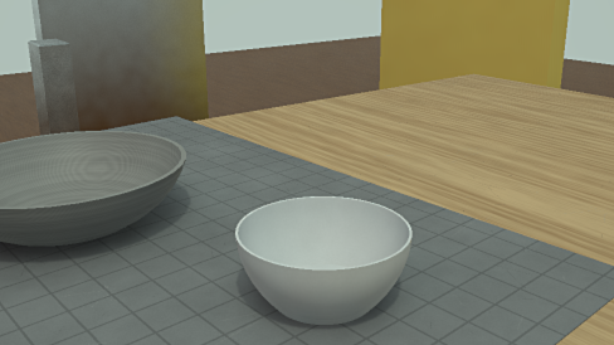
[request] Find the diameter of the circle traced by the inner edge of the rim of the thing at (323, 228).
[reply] 83 mm
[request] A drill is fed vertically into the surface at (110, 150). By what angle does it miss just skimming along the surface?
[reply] 31°
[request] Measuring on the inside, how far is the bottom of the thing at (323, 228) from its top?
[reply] 34 mm
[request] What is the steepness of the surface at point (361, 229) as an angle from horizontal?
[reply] 70°
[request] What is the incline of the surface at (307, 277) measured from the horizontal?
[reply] 84°
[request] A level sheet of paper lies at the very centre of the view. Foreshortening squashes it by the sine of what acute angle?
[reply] 19°
